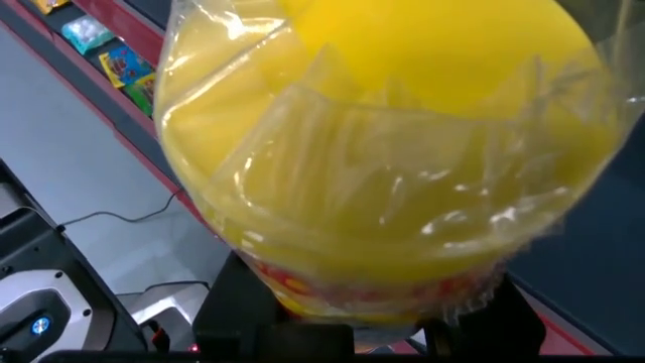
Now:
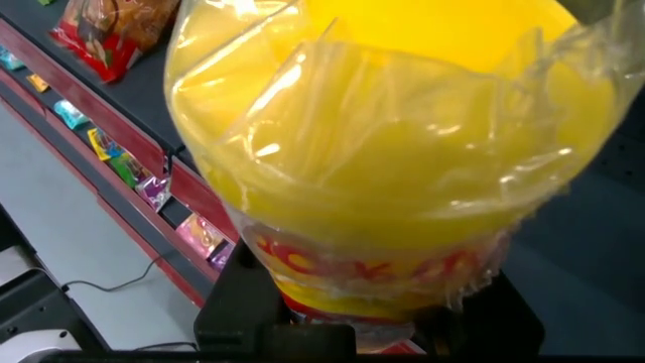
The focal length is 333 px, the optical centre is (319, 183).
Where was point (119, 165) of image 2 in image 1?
[134, 92]
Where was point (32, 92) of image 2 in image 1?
[38, 15]
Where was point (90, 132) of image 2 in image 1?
[101, 57]
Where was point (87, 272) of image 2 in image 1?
[108, 205]
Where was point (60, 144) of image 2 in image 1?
[72, 75]
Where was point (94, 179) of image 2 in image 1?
[108, 113]
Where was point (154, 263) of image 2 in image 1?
[175, 196]
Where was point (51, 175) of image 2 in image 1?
[66, 108]
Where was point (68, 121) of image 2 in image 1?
[78, 46]
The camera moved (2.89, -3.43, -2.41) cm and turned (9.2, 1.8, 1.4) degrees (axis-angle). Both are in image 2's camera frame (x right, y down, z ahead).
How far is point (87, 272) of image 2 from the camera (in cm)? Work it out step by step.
In image 1: (108, 205)
Lens distortion: small
Corrected for the turn = (108, 205) rotated by (-9.2, -1.8, -1.4) degrees = (89, 266)
Shift in y = 266 - 272 = -6 px, too small to triangulate
Estimated depth ≈ 120.6 cm
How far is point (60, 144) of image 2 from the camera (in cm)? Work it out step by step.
In image 1: (72, 75)
Lens distortion: small
Corrected for the turn = (72, 75) rotated by (-9.2, -1.8, -1.4) degrees = (63, 136)
Shift in y = 136 - 144 = -8 px, too small to triangulate
Estimated depth ≈ 144.6 cm
